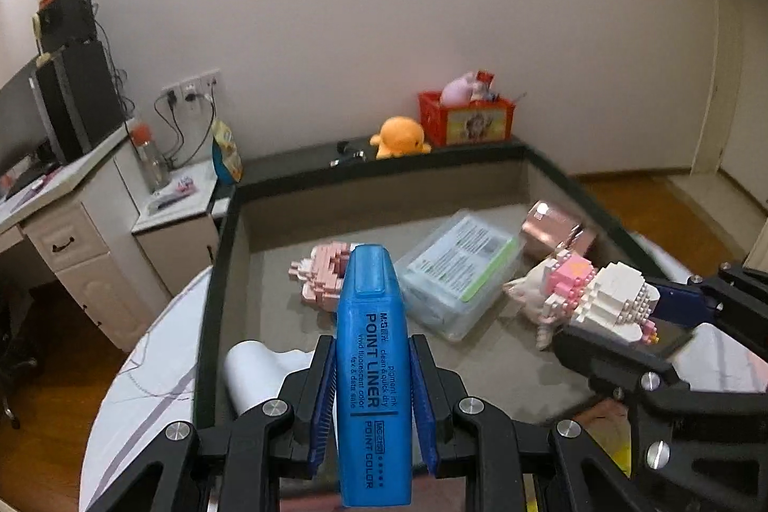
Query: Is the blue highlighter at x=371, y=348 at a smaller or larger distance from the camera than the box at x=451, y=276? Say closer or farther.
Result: closer
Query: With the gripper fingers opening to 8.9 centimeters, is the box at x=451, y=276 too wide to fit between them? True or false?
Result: false
